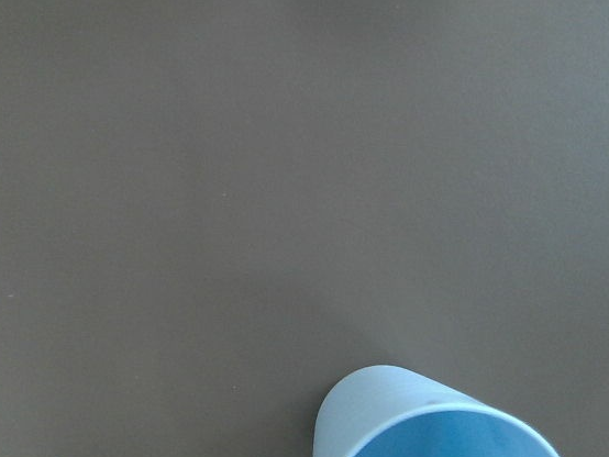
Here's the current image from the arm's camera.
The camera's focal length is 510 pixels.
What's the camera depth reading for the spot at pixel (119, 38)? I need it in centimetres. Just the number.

22

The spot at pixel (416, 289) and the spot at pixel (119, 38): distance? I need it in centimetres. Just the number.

17

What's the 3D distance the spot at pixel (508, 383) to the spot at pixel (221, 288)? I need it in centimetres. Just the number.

13

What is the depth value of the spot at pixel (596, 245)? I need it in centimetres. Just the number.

23

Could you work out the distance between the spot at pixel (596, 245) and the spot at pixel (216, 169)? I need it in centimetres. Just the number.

17

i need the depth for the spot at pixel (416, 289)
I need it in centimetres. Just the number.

22

